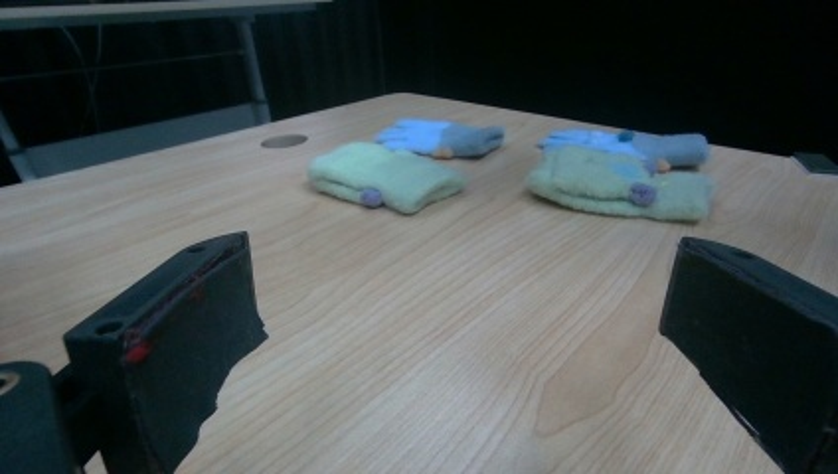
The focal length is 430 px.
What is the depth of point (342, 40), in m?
1.952
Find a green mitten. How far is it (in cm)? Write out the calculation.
Location: (368, 174)
Edge pixels: (312, 160), (450, 195)
Size in pixels = √((450 − 312)² + (195 − 160)²) = 142 px
True size ≈ 11.2 cm
Depth = focal length × true size ÷ size in pixels = 430 × 11.2 ÷ 142 = 33.9 cm
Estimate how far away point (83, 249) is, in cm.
27.4
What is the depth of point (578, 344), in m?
0.184
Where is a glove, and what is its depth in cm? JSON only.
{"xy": [437, 139], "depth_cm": 41.1}
